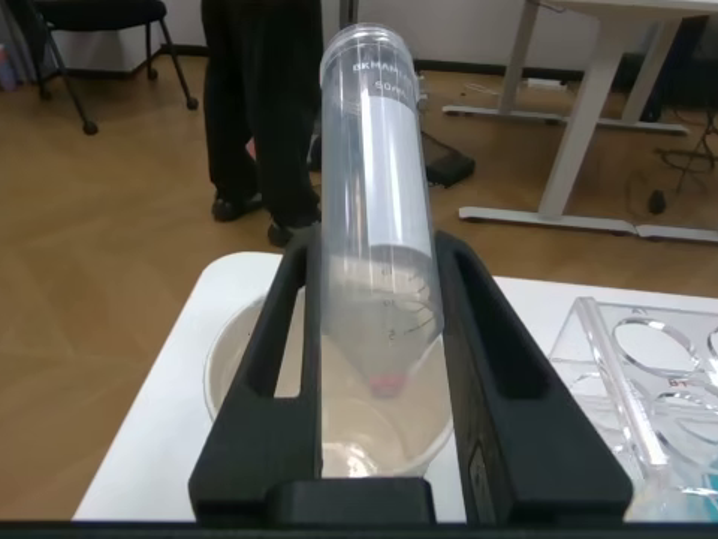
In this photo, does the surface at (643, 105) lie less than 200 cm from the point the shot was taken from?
no
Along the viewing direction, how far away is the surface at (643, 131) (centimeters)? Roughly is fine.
239 cm
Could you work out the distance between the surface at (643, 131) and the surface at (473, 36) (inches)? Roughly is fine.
44 in
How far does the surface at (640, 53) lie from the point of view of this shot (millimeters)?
2713 mm
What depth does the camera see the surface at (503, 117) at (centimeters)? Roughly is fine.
242 cm
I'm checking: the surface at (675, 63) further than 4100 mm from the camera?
no
